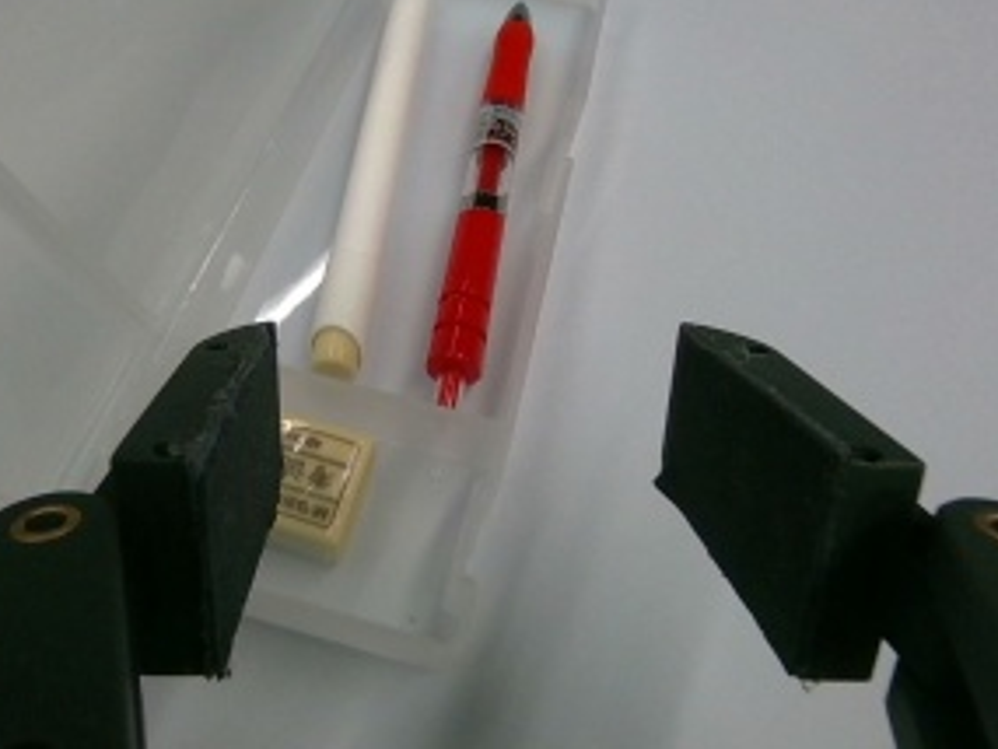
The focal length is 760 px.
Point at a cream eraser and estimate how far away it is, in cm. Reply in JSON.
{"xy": [330, 453], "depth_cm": 14.7}
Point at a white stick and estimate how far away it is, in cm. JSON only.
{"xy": [344, 302], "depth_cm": 16.9}
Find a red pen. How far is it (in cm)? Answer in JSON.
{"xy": [463, 316], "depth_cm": 16.3}
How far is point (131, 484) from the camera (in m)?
0.069
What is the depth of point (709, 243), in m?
0.197
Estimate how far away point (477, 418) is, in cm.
16.0
